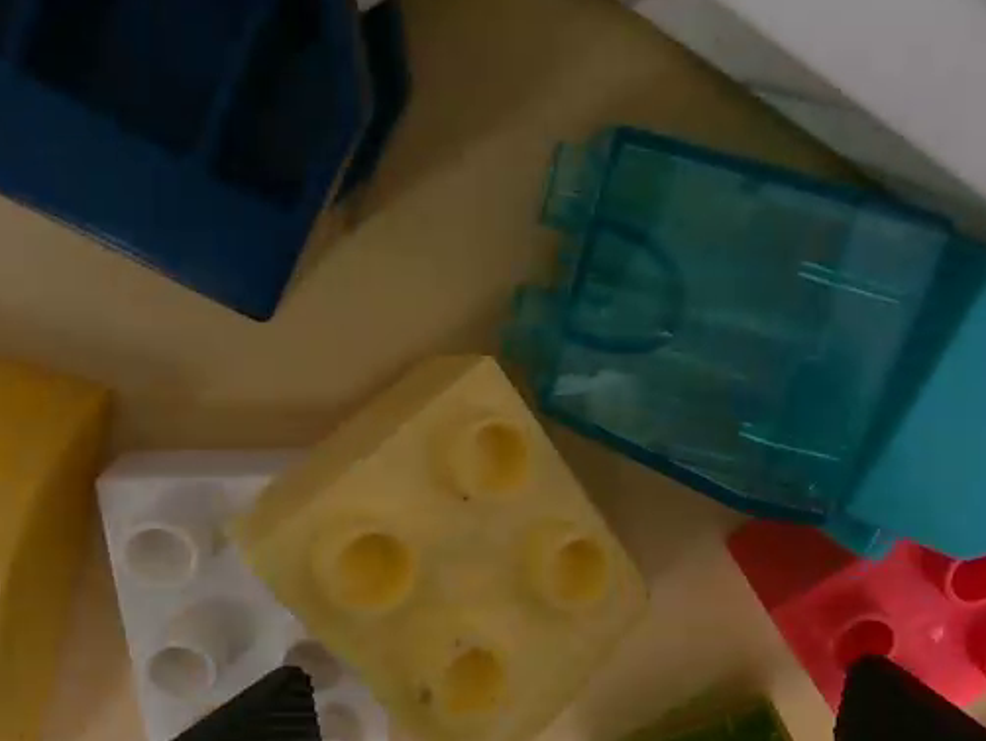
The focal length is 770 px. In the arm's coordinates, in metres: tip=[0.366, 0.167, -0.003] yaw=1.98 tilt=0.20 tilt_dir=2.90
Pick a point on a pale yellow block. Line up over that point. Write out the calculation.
Pale yellow block: pixel (444, 572)
Going straight down, the gripper lands at: (578, 703)
Gap right in the image ≈ -0.015 m
Gap up in the image ≈ 0.020 m
Image right, in the arm's axes = (cos(yaw), sin(yaw)) = (cos(1.98), sin(1.98)) = (-0.398, 0.917)
Image up, in the arm's axes = (-sin(yaw), cos(yaw)) = (-0.917, -0.398)
Move = gap right * image right + gap up * image up = -0.015 * (-0.398, 0.917) + 0.020 * (-0.917, -0.398) = (-0.012, -0.022) m
Target = tip + move = (0.366, 0.167) + (-0.012, -0.022) = (0.354, 0.145) m
Length of the move = sqrt((-0.012)^2 + (-0.022)^2) = 0.025 m
Lined up before the move (within 0.02 m)? 0.025 >= 0.02, so no
